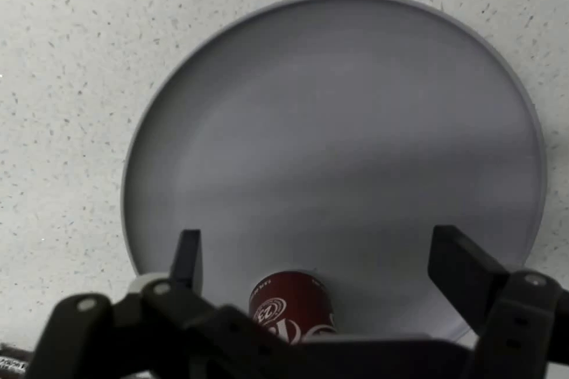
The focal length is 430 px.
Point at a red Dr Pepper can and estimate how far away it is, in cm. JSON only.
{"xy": [290, 308], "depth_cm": 25.5}
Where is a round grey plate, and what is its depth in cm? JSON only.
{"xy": [339, 133], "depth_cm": 26.7}
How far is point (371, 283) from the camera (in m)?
0.303
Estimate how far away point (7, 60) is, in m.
0.254
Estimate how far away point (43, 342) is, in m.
0.096
